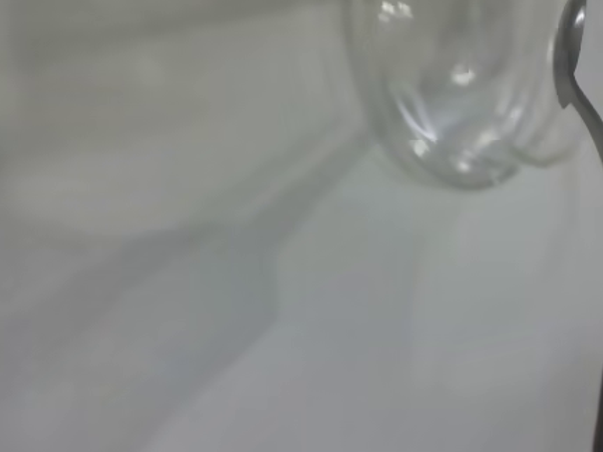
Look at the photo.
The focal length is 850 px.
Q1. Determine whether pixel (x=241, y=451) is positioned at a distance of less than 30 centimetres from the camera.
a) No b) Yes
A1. b

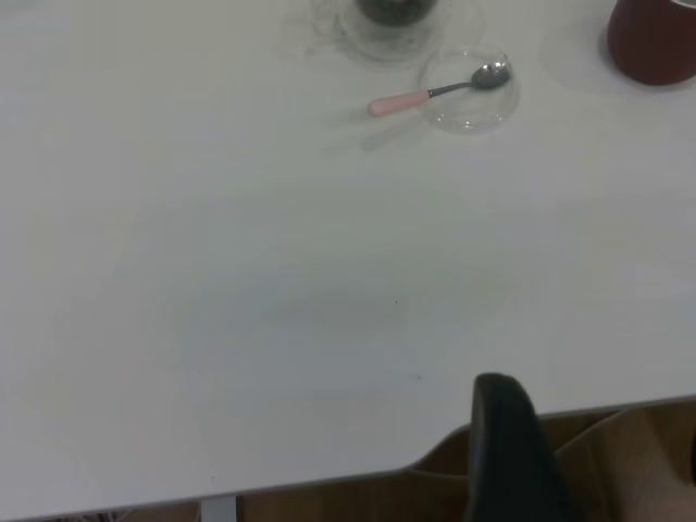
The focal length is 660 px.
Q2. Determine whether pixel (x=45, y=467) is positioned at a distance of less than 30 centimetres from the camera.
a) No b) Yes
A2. a

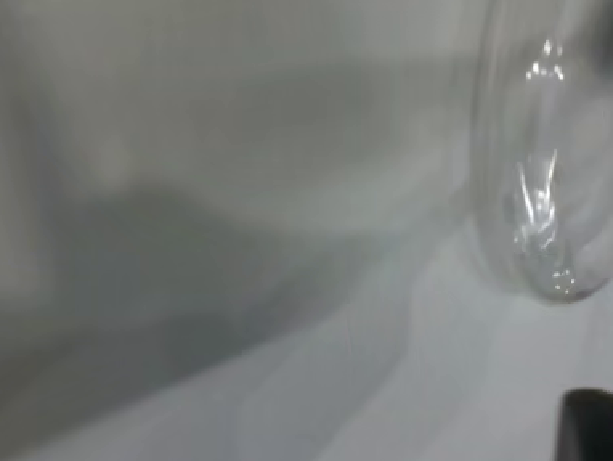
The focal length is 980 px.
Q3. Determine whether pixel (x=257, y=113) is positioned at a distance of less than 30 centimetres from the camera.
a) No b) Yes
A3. b

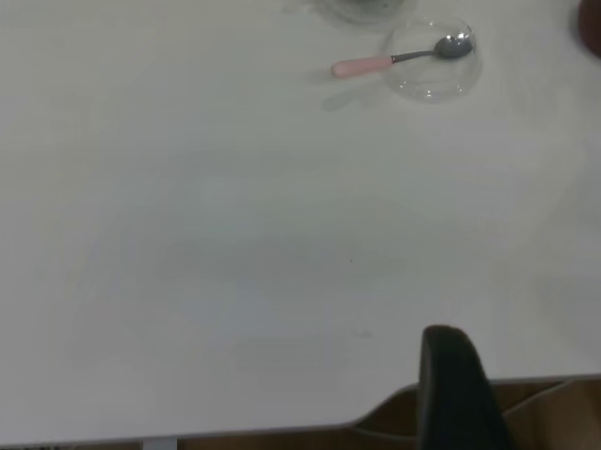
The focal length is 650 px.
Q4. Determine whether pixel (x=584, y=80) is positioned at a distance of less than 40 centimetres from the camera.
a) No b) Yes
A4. a

